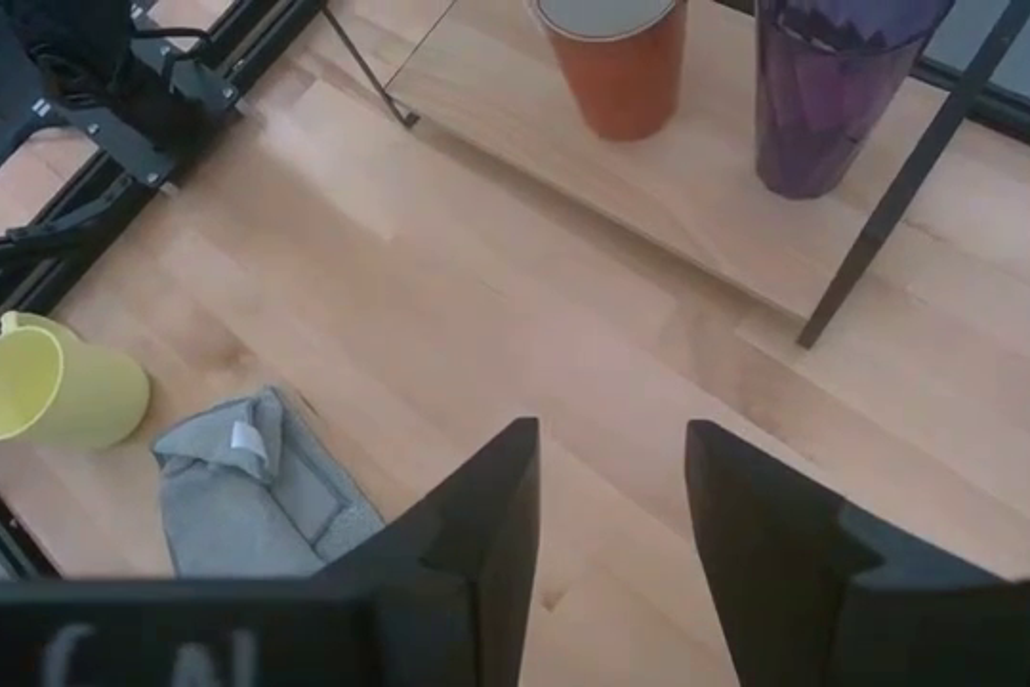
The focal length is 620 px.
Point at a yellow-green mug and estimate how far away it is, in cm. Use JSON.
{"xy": [54, 390], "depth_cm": 44.1}
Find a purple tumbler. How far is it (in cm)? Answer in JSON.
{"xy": [842, 46], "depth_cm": 27.7}
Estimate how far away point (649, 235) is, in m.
0.444
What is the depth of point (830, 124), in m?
0.330
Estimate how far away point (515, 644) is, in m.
0.079
